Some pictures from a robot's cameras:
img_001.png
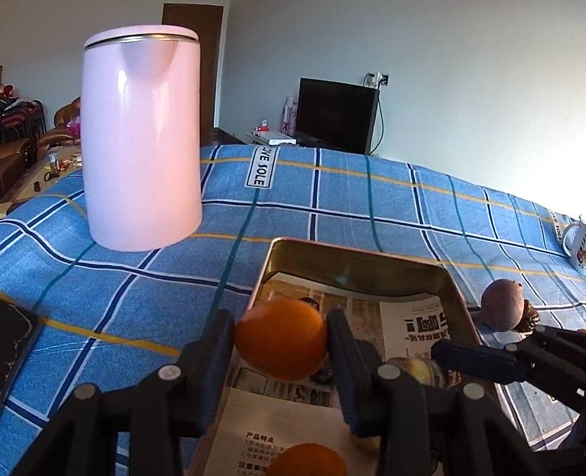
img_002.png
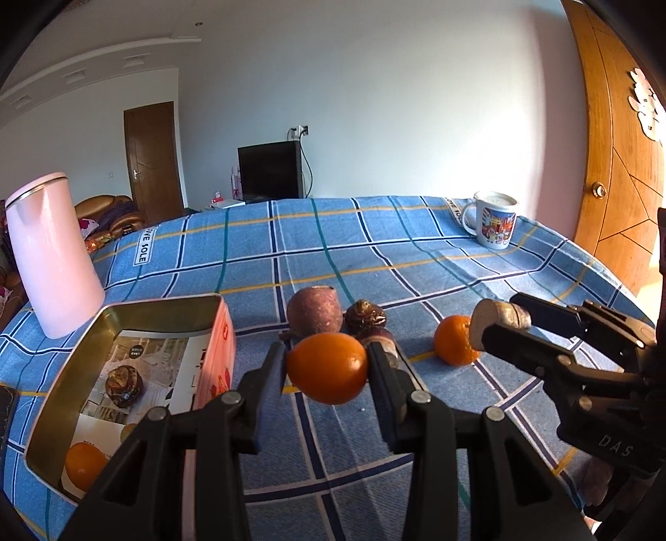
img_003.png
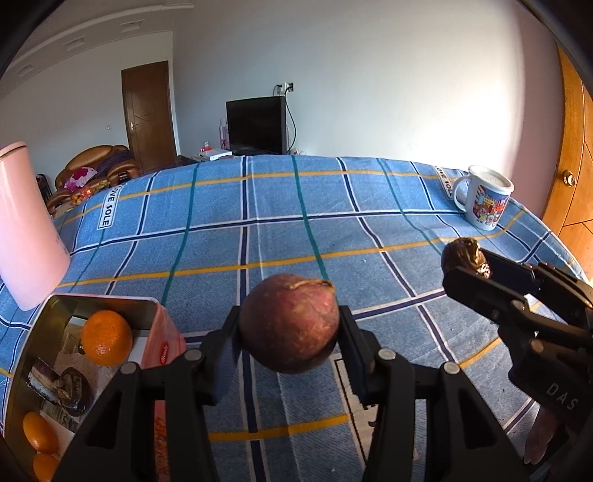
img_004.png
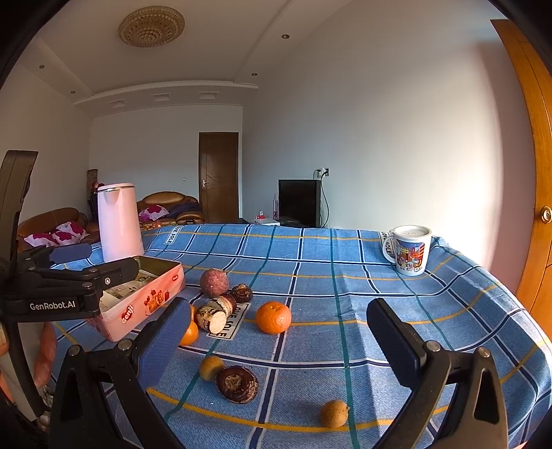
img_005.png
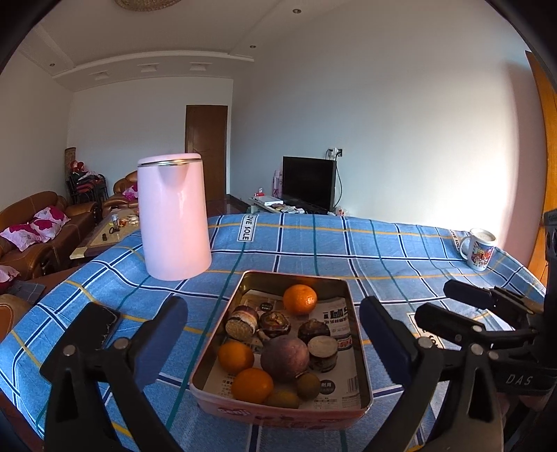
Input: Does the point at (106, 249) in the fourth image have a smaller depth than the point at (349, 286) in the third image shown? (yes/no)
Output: no
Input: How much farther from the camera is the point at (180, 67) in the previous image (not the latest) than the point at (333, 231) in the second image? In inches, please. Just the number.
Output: 71.3
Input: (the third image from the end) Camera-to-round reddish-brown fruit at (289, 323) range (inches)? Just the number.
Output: 3.3
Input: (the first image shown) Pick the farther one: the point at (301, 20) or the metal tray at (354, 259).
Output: point at (301, 20)
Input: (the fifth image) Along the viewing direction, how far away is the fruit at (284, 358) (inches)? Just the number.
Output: 6.6
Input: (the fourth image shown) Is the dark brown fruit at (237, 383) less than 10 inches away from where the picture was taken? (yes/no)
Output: yes
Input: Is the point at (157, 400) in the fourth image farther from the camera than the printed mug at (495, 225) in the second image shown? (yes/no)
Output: no
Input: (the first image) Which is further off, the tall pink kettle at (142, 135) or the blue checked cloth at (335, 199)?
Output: blue checked cloth
